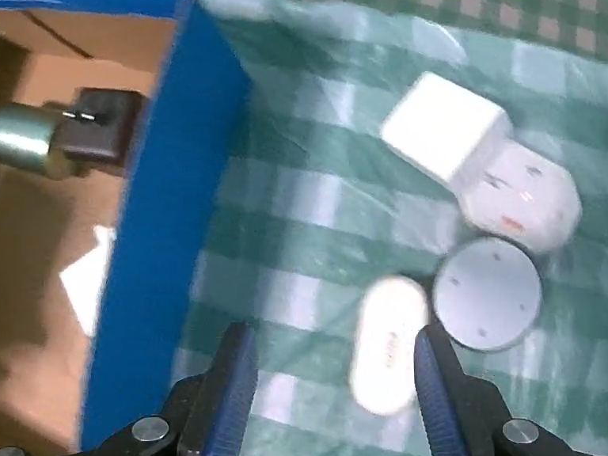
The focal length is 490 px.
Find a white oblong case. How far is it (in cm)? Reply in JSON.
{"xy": [388, 346], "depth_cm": 24.5}
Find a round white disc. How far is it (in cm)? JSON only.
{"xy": [487, 294], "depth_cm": 24.1}
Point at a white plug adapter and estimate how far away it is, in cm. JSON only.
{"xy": [530, 199], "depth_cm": 25.1}
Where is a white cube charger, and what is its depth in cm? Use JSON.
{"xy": [443, 128], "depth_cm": 24.2}
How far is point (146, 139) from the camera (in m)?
0.184
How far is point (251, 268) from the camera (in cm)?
28.1
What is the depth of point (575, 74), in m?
0.276
